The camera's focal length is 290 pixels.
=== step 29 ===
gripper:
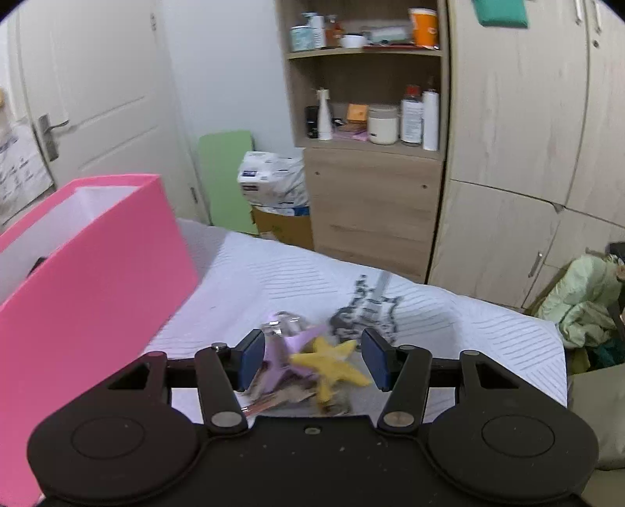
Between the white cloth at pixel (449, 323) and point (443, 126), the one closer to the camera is the white cloth at pixel (449, 323).
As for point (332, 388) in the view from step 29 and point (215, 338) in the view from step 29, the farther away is point (215, 338) in the view from step 29.
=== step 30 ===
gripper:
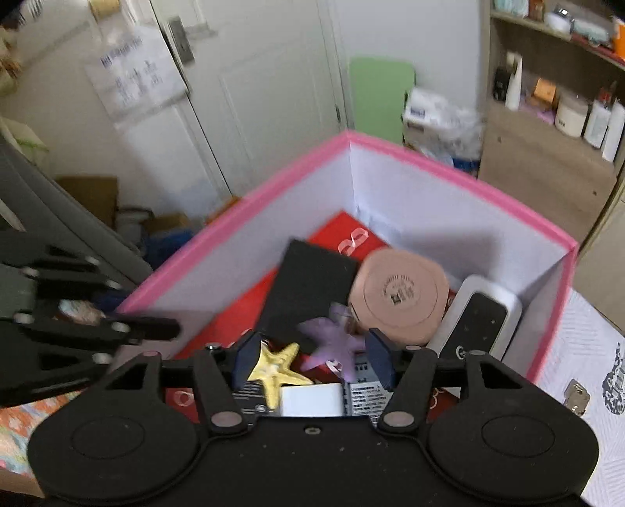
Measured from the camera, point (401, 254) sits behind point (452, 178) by 3.7 cm.
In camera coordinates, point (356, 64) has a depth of 121.7 cm.
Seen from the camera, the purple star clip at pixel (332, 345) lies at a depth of 20.2 cm.
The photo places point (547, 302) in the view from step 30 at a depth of 15.0 cm.
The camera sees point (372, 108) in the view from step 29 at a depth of 81.5 cm.
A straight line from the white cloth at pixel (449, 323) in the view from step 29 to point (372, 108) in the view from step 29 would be 83.6 cm long.
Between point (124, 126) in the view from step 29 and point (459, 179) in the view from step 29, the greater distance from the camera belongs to point (124, 126) in the view from step 29.
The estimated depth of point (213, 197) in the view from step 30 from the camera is 122.7 cm.
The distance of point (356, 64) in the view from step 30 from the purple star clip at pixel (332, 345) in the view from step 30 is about 152.3 cm.
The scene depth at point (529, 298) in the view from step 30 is 19.2 cm.
